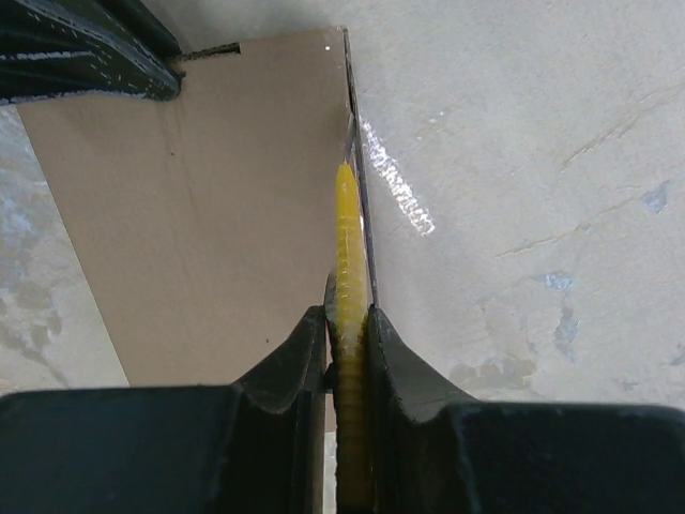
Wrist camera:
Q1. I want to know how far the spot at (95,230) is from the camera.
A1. 19 cm

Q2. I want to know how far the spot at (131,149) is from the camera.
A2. 18 cm

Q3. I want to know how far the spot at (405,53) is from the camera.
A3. 19 cm

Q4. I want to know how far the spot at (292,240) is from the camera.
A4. 20 cm

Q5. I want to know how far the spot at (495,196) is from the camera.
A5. 23 cm

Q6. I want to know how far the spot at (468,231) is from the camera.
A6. 23 cm

